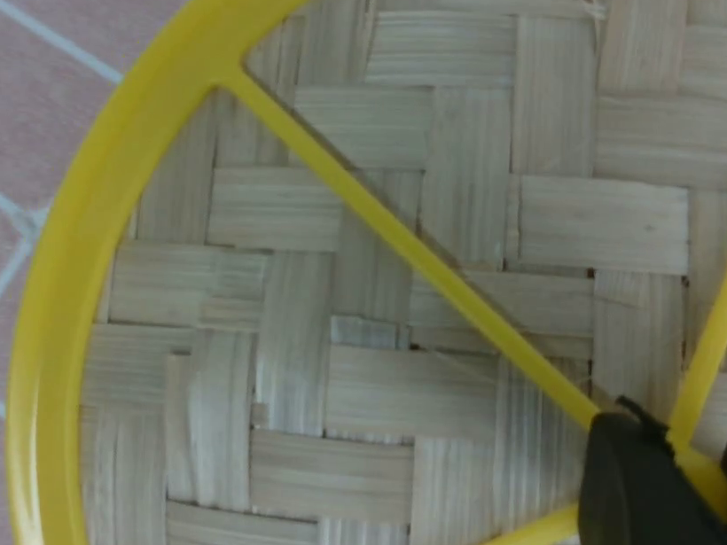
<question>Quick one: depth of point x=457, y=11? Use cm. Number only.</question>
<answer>13.8</answer>
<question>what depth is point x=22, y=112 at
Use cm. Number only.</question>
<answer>19.2</answer>
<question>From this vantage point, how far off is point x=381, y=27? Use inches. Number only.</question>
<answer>5.5</answer>
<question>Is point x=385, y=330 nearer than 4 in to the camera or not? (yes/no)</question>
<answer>no</answer>
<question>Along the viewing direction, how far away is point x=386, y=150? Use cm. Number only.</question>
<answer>13.6</answer>
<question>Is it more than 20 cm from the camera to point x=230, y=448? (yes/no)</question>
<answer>no</answer>
